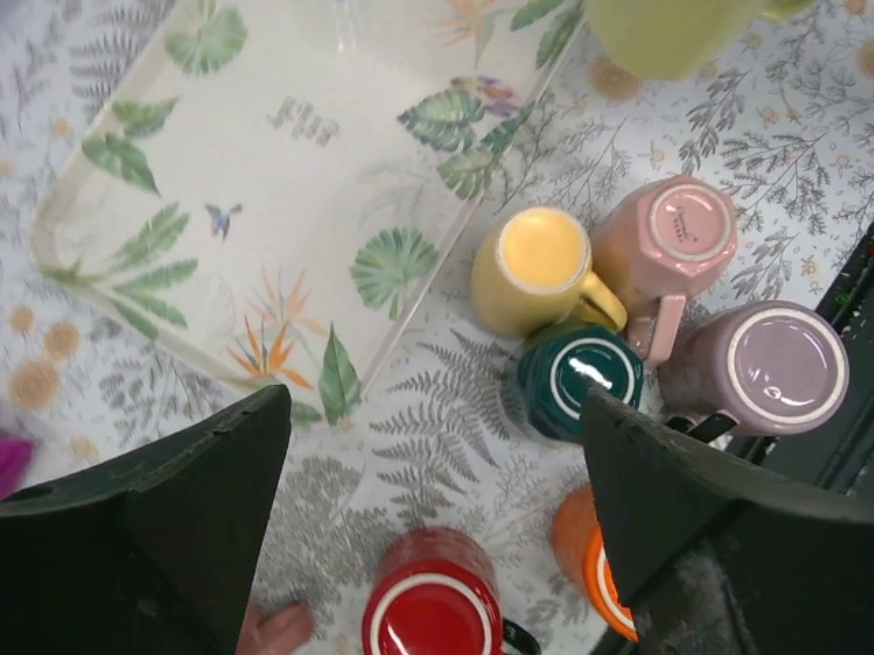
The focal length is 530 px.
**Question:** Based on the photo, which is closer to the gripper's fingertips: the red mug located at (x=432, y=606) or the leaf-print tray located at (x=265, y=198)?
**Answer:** red mug

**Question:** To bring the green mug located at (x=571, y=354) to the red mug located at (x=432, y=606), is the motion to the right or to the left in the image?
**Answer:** left

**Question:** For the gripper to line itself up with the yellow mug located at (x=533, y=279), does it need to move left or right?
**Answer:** right

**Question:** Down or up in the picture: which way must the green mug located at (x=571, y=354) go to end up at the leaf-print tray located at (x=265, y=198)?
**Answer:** up

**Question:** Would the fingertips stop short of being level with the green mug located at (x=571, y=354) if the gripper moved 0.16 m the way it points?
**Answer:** No

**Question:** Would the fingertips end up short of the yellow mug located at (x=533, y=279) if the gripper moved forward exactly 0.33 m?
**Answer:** No

